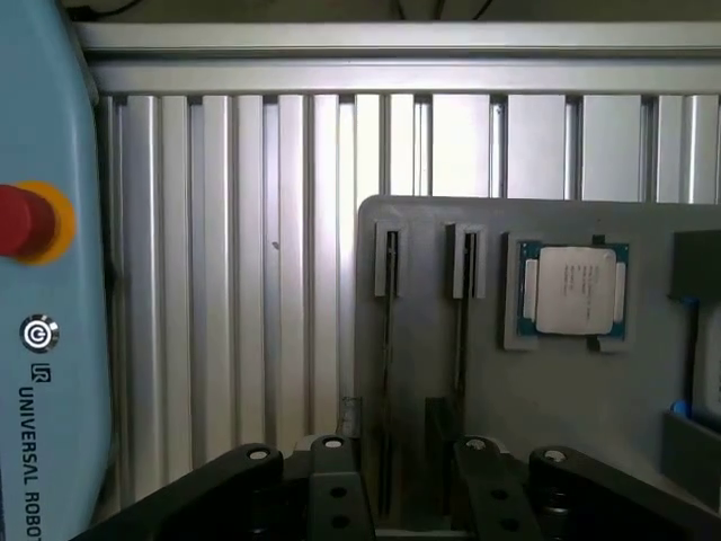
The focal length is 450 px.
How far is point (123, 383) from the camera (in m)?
0.240
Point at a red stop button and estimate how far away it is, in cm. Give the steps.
Pixel: (28, 220)
Opposite edges: (28, 191), (28, 256)
Size in the image = 256 − 191 = 65 px
True size ≈ 2.7 cm
Depth = focal length × true size / size in the image = 450 × 2.7 / 65 = 18.7 cm
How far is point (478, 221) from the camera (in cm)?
22.5
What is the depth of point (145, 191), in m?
0.237
